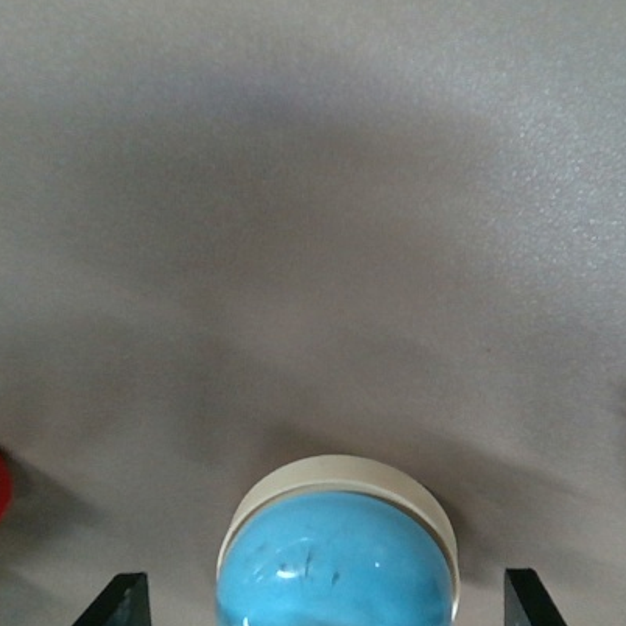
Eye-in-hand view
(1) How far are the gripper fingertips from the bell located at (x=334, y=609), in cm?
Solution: around 3.6 cm
